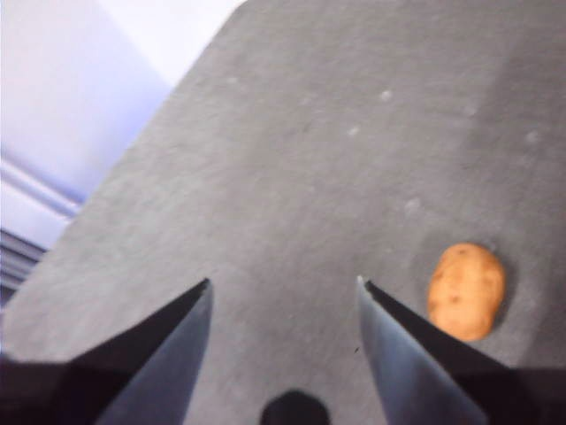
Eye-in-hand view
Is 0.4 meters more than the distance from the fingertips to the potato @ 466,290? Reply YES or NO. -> YES
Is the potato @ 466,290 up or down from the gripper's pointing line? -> down
